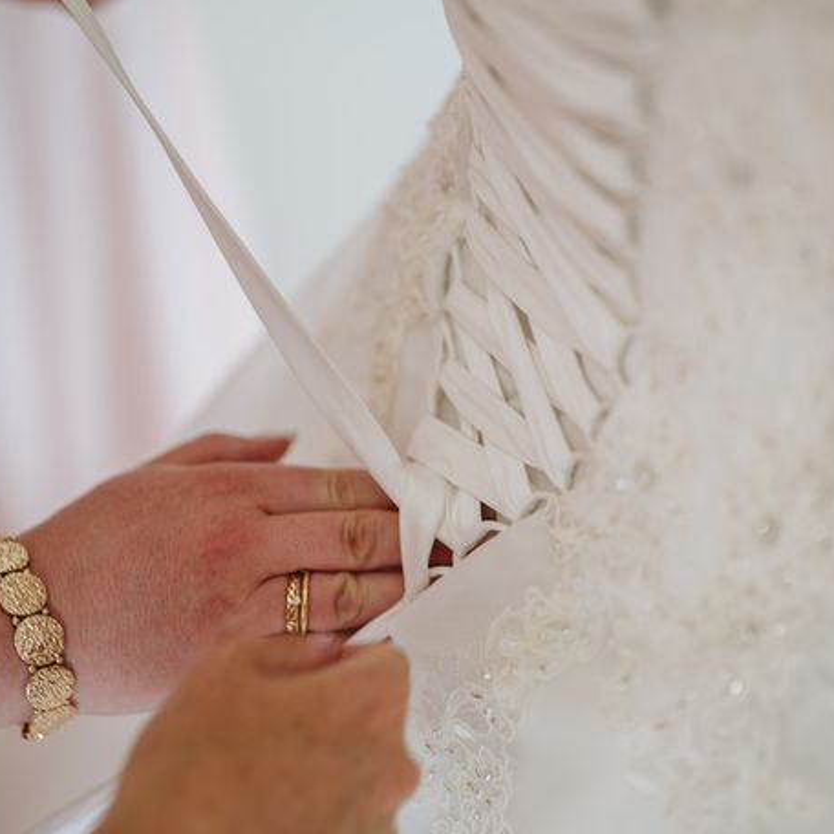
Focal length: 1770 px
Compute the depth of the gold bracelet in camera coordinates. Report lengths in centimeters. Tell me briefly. 51.0 cm, roughly.
